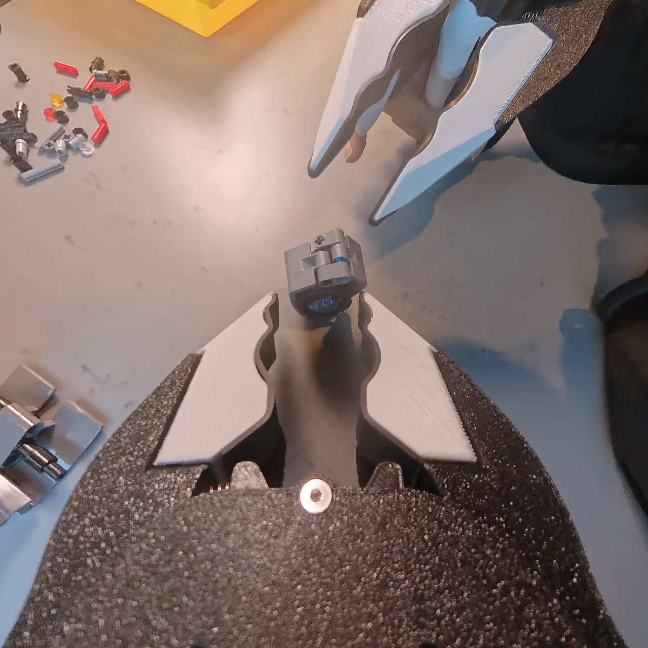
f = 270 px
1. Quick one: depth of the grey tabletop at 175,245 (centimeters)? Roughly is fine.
17 cm.
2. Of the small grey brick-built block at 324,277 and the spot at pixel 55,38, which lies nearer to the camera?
The small grey brick-built block at 324,277.
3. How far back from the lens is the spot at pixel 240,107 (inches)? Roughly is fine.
9 in.
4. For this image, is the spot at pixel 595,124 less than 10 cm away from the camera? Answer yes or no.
No.
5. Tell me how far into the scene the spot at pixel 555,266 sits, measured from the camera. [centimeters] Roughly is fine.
20 cm.
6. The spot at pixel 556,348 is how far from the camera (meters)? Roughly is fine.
0.18 m.
